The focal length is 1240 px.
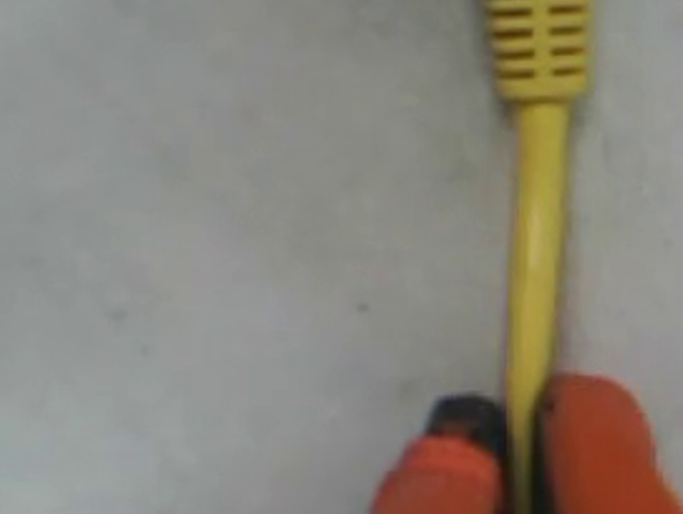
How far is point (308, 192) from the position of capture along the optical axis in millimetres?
127

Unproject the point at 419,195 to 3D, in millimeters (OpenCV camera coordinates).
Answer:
(8, -6, 127)

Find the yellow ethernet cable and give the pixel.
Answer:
(535, 185)

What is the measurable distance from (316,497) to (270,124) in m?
0.040

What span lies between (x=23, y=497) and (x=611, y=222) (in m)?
0.066

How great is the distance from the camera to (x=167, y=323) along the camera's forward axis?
0.131m

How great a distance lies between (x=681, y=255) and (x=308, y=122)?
0.041 meters

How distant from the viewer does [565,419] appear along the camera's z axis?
0.107 meters

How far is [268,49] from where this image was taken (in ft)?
0.405

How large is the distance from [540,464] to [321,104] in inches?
1.72

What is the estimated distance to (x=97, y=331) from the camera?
131 millimetres

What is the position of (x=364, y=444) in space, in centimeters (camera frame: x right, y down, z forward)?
(0.3, 2.0, 13.4)

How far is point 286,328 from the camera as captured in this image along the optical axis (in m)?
0.131

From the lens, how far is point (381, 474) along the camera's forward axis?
13.5cm

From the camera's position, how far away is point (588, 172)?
12.6 centimetres
